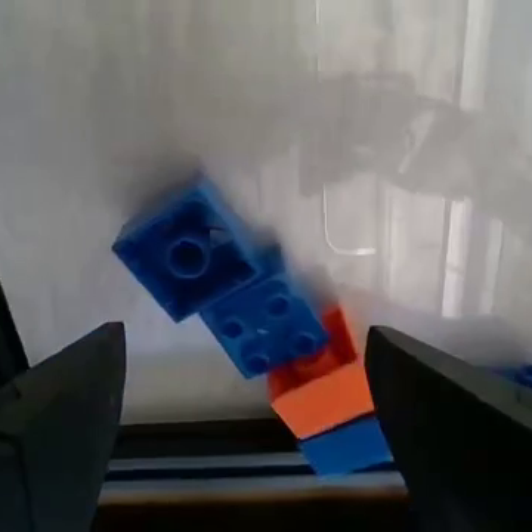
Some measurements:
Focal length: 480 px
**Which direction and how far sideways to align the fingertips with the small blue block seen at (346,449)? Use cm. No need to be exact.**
right by 4cm

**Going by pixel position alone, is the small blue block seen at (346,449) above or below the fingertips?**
below

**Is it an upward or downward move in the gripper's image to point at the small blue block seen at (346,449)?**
down

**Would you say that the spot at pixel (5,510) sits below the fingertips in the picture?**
yes

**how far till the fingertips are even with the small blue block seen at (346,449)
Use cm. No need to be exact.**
3cm

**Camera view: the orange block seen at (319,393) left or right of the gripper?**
right

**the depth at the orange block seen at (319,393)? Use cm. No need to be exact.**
14cm

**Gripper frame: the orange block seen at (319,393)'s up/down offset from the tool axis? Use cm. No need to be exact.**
down by 3cm

